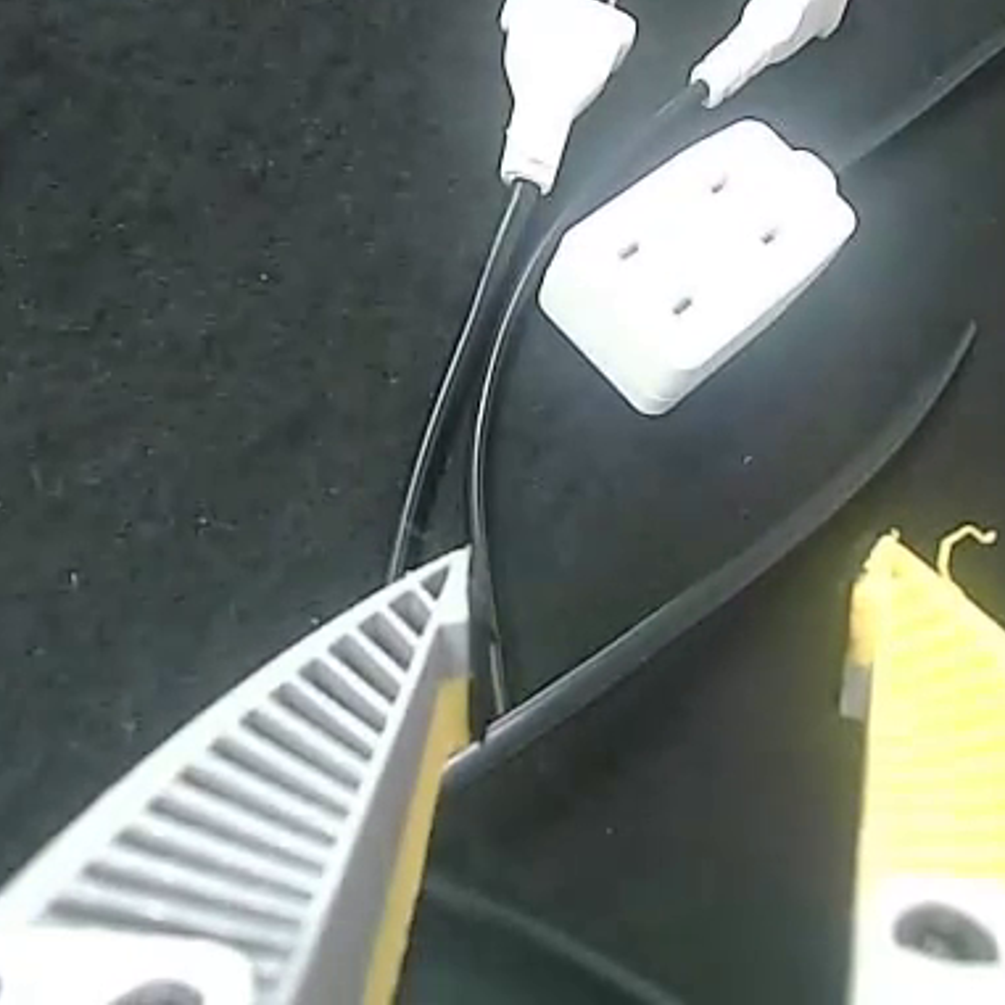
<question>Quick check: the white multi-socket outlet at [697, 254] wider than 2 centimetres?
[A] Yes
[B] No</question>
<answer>A</answer>
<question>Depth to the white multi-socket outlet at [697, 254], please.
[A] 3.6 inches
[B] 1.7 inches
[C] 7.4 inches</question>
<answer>C</answer>
